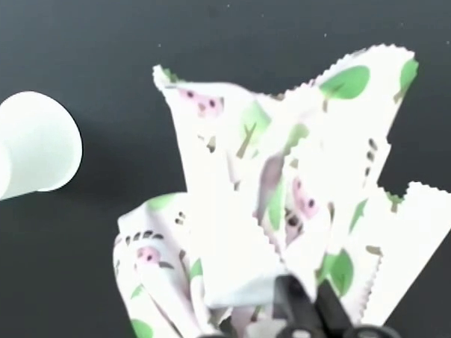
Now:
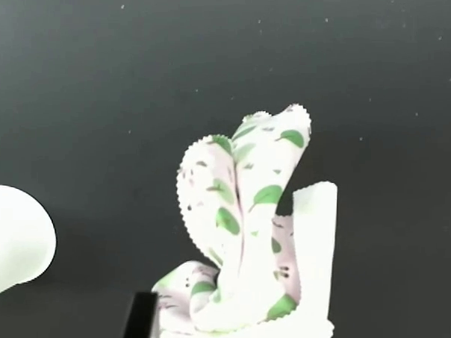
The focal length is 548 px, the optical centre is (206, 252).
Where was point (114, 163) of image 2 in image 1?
[143, 77]
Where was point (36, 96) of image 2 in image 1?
[72, 4]
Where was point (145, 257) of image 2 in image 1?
[167, 175]
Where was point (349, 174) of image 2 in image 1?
hidden
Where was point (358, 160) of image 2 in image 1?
hidden
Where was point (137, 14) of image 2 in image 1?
out of view
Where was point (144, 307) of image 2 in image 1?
on the gripper
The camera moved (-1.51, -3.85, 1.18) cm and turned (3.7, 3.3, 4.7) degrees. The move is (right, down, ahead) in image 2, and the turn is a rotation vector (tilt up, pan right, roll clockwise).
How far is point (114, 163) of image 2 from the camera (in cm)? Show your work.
Same point in image 1: (143, 77)
Lens distortion: small
Corrected for the turn = (143, 77) rotated by (-3.7, -3.3, -4.7) degrees = (100, 121)
Disparity in y = 121 - 163 = -42 px
Pixels from centre = 121 - 252 = -131 px
Depth = (focal length * move down - pixels from centre * move ahead) / disparity = (548 * (-3.85) - (-131) * 1.18) / (-42) = (-2109.8 - (-154.58)) / (-42) = -1955.22 / (-42) = 46.6 cm
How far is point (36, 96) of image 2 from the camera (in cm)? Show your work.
Same point in image 1: (72, 4)
Lens distortion: small
Corrected for the turn = (72, 4) rotated by (-3.7, -3.3, -4.7) degrees = (24, 55)
Disparity in y = 55 - 96 = -41 px
Pixels from centre = 55 - 252 = -197 px
Depth = (focal length * move down - pixels from centre * move ahead) / disparity = (548 * (-3.85) - (-197) * 1.18) / (-41) = (-2109.8 - (-232.46)) / (-41) = -1877.34 / (-41) = 45.8 cm
